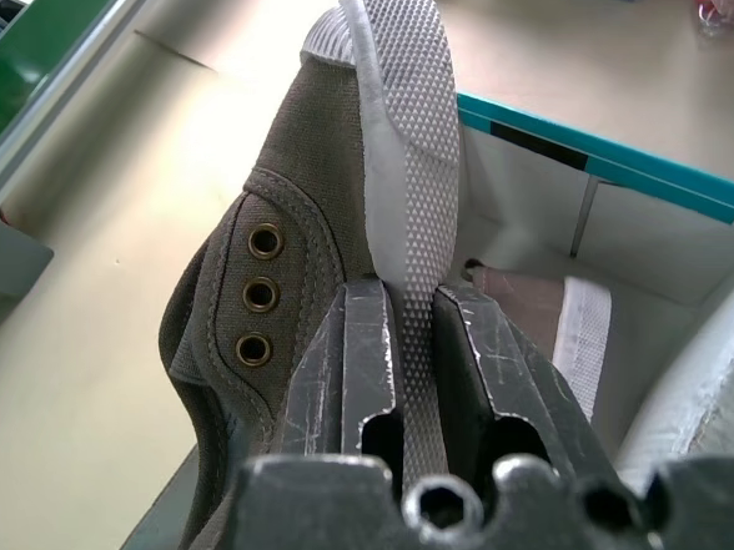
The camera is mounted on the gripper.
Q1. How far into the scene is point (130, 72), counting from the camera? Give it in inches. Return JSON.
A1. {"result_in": 16.6}

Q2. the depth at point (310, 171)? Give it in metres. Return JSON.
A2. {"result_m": 0.108}

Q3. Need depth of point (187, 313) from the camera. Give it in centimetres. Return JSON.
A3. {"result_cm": 11.2}

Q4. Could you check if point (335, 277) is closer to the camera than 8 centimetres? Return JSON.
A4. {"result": false}

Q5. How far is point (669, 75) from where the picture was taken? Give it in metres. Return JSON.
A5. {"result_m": 0.293}

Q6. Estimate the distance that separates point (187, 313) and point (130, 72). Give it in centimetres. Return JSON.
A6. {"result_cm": 39.4}

